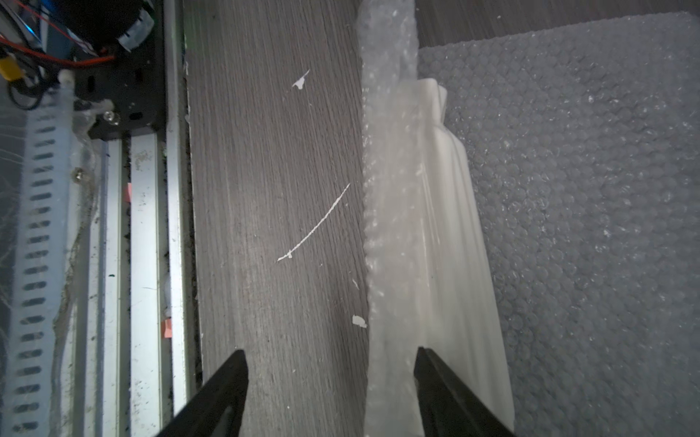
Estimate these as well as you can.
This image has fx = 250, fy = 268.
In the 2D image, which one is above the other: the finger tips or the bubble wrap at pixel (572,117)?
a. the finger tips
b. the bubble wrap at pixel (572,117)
b
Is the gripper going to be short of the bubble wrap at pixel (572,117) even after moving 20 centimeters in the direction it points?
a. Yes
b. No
b
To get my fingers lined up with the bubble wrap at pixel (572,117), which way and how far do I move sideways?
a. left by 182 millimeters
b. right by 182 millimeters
b
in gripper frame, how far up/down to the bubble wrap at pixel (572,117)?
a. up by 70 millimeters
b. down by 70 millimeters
a
